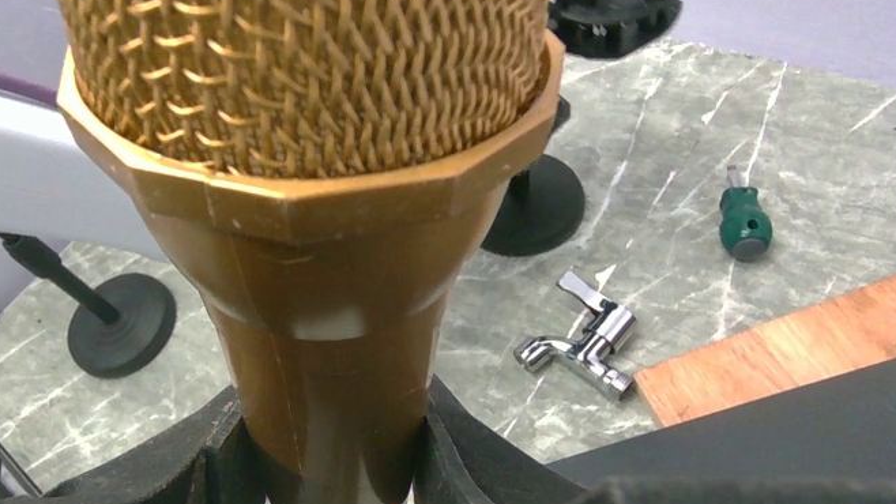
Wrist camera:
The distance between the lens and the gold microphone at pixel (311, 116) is 0.05 m.
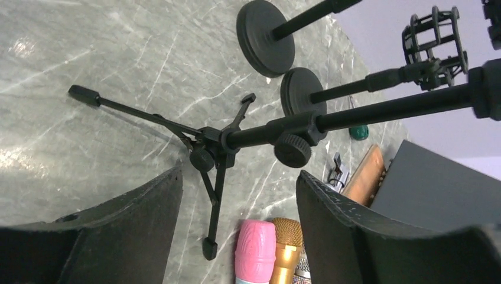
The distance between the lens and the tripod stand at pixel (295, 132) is 0.15 m.
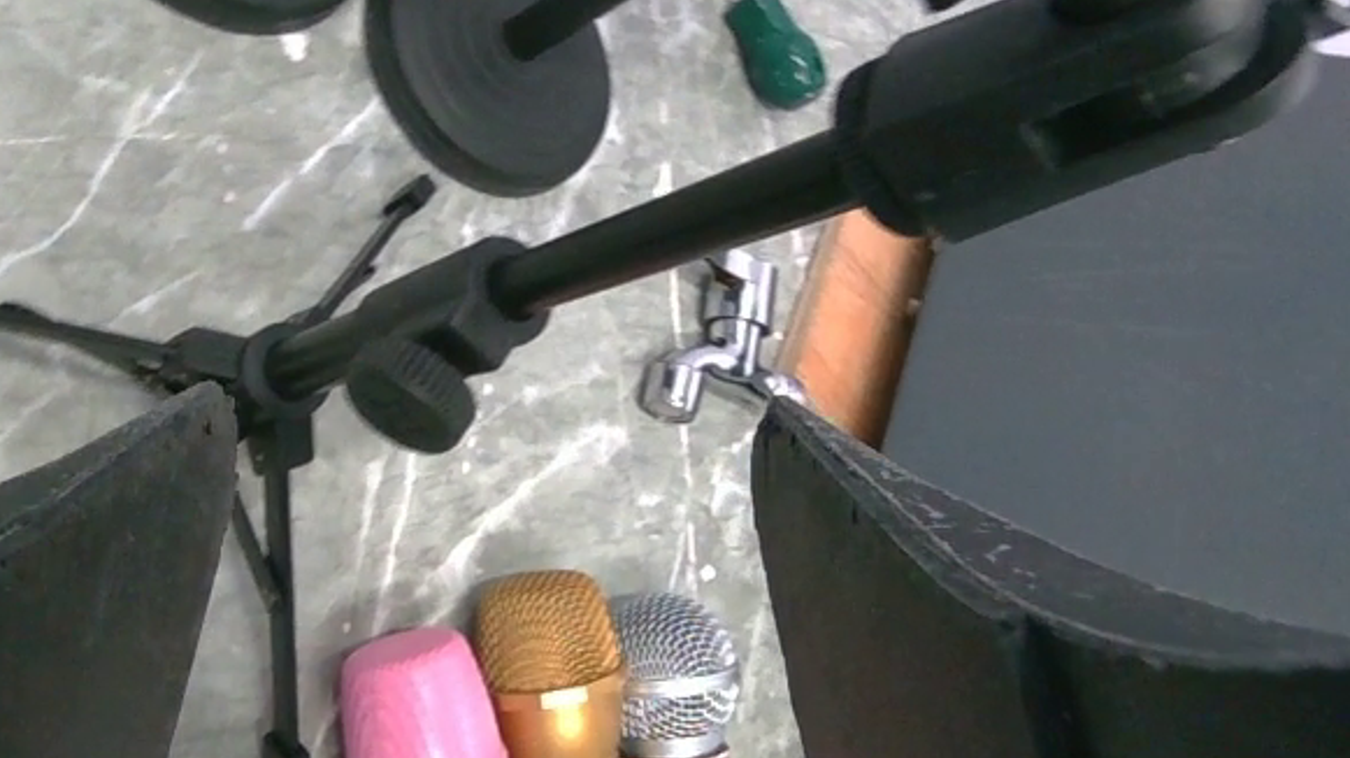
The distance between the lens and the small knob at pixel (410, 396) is 0.16 m.
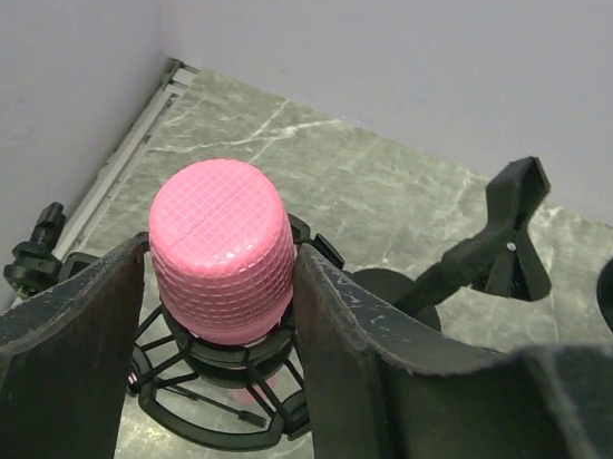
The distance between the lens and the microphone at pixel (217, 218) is 0.13 m.
